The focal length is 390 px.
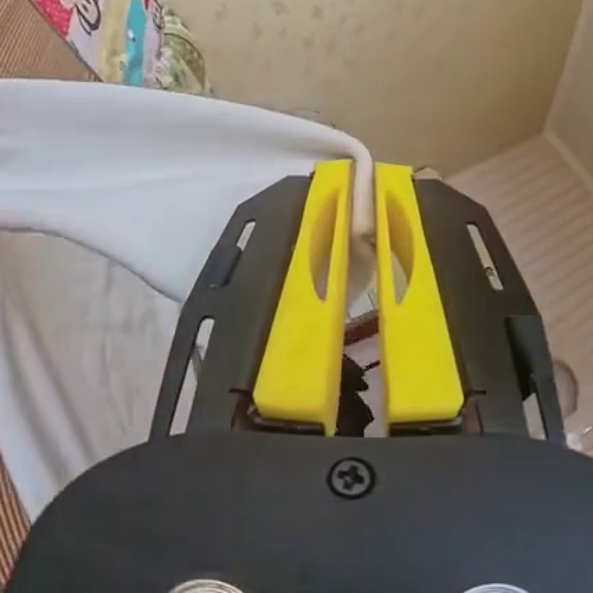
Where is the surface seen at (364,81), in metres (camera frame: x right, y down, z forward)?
(0.409, -1.345, 2.194)

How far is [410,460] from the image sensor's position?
0.057 metres

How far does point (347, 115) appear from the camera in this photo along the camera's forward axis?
8.020 ft

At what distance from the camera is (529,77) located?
8.529 feet

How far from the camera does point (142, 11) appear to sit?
1212 millimetres

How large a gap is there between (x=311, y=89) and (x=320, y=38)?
365mm

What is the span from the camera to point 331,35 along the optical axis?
1.808 meters

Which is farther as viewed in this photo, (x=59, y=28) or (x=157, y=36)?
(x=157, y=36)

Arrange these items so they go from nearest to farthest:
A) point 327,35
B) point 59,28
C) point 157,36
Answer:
point 59,28, point 157,36, point 327,35

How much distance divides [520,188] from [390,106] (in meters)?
1.906

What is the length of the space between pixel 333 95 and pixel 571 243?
2.806 meters

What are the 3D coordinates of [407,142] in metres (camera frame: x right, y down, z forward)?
(0.897, -1.231, 2.924)

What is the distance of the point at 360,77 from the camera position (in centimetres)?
215.1

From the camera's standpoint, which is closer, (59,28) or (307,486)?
(307,486)

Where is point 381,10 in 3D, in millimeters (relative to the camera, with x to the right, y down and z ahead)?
(429, -1545, 1718)

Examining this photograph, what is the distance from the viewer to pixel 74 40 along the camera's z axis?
2.488 ft

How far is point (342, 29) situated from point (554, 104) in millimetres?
2761

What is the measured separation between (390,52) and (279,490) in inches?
99.73

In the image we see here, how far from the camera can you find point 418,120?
271.5 centimetres

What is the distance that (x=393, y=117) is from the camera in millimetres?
2598

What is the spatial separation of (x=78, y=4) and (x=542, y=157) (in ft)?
14.003

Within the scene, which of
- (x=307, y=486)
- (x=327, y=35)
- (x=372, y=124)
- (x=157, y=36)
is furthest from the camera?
(x=372, y=124)
